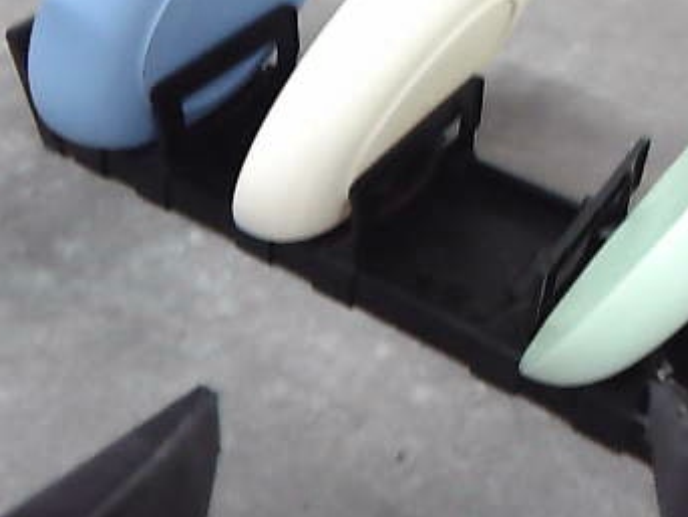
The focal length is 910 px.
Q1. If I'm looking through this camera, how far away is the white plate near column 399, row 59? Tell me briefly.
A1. Estimated at 33.2 cm.

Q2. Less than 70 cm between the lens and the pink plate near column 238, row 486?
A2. I don't see any pink plate in this image.

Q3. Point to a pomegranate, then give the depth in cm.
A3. I can't answer that: there isn't a pomegranate in the photo.

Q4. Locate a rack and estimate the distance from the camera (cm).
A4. column 457, row 248, 46.3 cm

